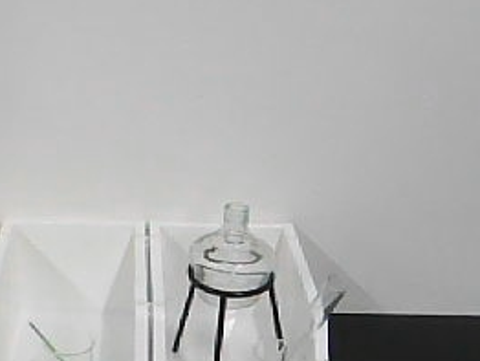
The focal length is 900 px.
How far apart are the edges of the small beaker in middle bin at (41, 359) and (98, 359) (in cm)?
5.8
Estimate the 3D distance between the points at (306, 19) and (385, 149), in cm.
16.3
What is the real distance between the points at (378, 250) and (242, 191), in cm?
16.5
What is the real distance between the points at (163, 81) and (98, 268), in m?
0.217
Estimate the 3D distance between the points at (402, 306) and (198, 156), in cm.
29.4
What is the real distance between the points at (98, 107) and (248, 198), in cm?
18.7
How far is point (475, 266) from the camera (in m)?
0.993
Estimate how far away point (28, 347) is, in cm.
94.4
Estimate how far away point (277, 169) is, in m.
0.941
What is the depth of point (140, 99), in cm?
91.6
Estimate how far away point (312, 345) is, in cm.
79.8
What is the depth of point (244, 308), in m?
0.999
